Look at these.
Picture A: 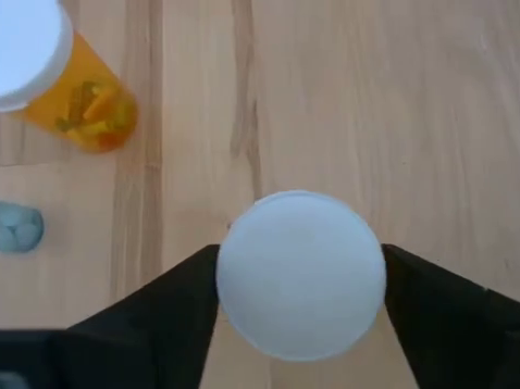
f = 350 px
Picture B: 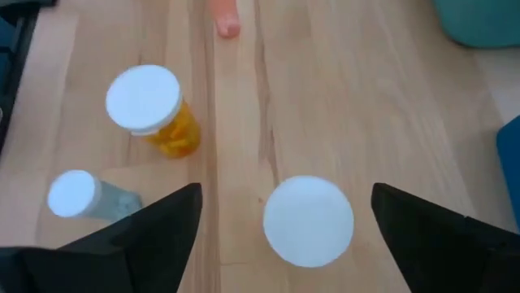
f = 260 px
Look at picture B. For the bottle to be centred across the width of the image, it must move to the right.
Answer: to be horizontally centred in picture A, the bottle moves right.
